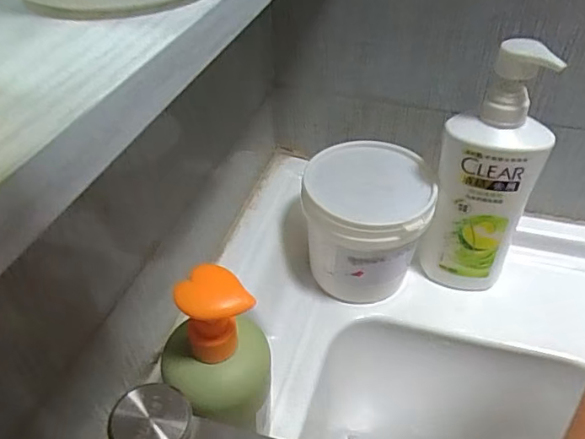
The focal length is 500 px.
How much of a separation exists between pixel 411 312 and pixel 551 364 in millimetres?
136

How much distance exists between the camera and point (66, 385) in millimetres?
309

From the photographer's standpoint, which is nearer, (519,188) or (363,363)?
(519,188)

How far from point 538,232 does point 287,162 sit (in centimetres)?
29.4

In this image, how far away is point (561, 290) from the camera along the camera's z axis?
526mm

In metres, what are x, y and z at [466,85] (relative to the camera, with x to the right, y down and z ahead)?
(0.176, -0.135, 0.510)

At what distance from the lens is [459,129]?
0.427m

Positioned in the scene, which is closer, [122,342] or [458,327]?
[122,342]

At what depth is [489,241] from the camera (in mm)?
479

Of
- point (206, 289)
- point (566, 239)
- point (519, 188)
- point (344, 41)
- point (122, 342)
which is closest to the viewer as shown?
point (206, 289)

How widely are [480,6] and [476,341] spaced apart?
31.7 cm

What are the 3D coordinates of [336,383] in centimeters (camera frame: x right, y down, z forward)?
(4.7, 17.3, 53.2)

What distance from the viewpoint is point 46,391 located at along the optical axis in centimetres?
29.3

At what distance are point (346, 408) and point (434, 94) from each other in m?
0.339

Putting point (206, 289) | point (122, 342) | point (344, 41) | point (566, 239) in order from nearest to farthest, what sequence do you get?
point (206, 289)
point (122, 342)
point (344, 41)
point (566, 239)

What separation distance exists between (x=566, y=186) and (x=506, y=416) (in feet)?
0.814

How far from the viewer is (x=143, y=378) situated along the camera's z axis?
0.399 meters

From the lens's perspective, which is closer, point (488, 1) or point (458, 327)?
point (488, 1)

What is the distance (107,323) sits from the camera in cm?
35.2

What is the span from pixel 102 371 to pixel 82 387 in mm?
20

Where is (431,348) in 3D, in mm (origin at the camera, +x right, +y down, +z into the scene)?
(140, 130, 510)

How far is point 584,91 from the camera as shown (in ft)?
1.557

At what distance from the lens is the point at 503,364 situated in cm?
49.4
